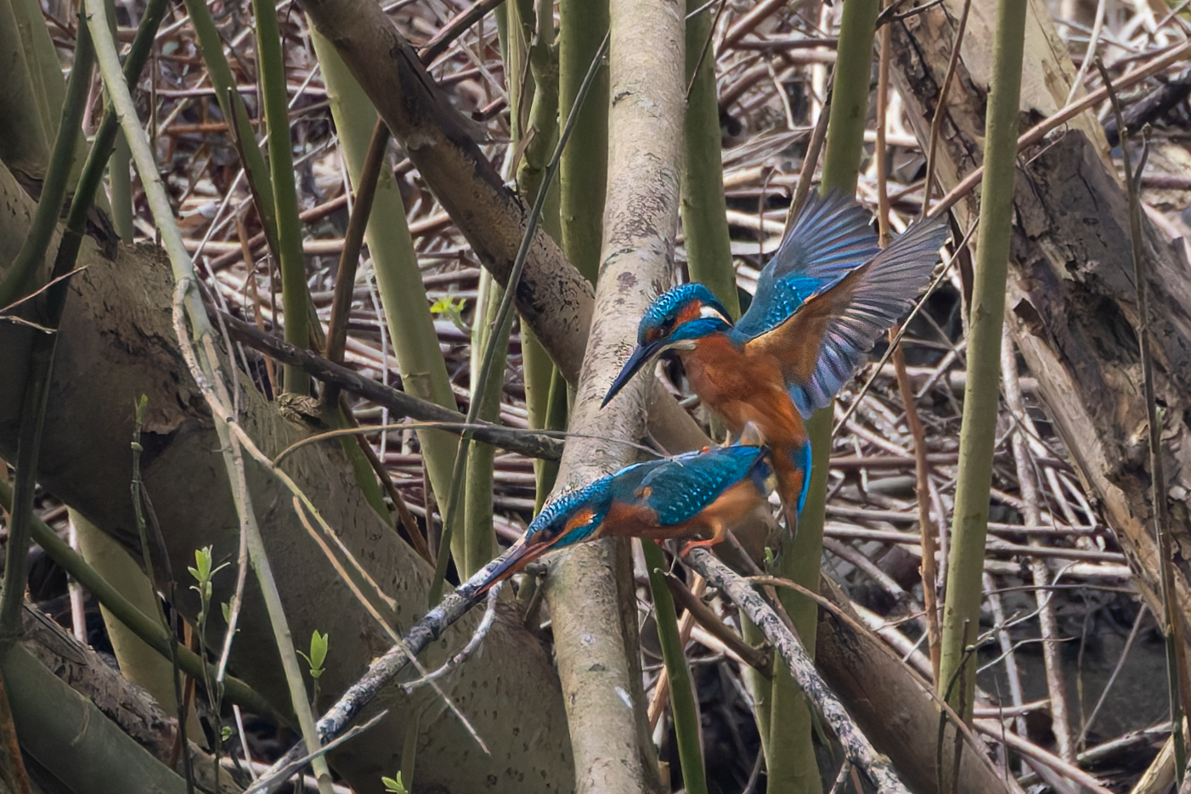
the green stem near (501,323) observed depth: 69 cm.
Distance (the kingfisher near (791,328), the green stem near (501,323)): 12 cm.
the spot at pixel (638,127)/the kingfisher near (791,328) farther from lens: The spot at pixel (638,127).
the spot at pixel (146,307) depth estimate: 74 cm.
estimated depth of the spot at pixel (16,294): 66 cm.
